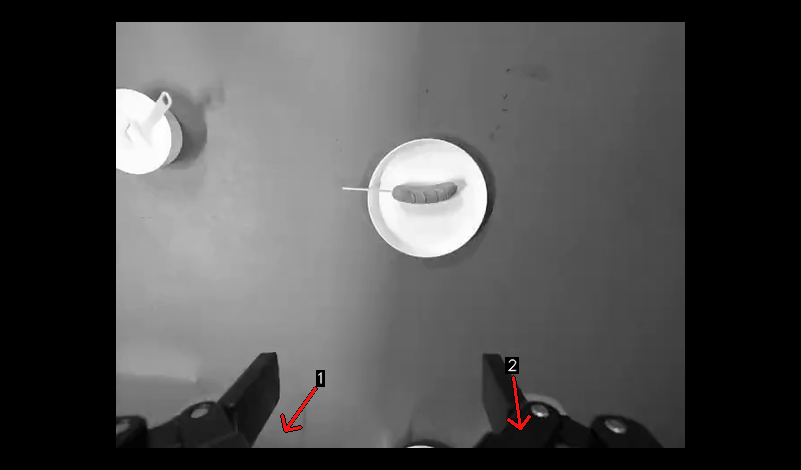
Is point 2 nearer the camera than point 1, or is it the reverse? point 2
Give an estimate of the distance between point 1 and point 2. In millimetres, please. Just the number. 707
